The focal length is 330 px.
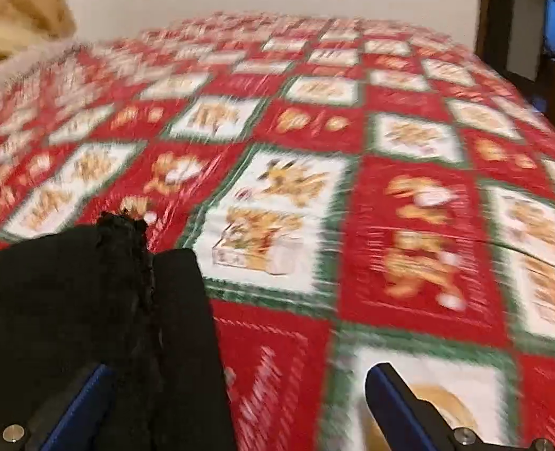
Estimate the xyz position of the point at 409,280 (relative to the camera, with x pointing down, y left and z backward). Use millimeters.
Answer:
(26, -68, -157)

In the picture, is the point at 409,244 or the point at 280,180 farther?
the point at 280,180

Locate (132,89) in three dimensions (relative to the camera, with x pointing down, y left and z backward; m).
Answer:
(-0.205, 0.201, -0.415)

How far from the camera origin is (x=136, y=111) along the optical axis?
34.7 cm

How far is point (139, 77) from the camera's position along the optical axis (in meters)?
0.475

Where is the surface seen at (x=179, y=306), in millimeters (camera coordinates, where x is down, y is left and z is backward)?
(39, 47, -149)

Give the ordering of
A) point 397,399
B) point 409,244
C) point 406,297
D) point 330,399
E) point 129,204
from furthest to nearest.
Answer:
point 129,204, point 409,244, point 406,297, point 330,399, point 397,399

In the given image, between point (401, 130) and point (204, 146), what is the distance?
175 mm

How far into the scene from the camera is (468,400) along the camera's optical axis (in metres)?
0.107

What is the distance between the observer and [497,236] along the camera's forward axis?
0.578 feet

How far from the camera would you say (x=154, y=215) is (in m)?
0.208

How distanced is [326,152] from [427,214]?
0.094 m

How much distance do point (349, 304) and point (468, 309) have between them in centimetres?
6.4

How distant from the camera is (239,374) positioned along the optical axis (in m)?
0.126

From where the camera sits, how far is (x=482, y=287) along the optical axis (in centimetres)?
14.9

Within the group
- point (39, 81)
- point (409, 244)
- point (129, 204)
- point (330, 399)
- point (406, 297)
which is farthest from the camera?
point (39, 81)

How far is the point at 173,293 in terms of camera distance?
0.505 feet

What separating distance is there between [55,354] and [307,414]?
12.0 centimetres

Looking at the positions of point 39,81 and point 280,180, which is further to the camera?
point 39,81

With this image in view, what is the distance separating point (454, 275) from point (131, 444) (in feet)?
0.571

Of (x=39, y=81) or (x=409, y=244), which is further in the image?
(x=39, y=81)

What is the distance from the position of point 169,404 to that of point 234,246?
0.094m

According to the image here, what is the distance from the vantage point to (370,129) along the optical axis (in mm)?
276
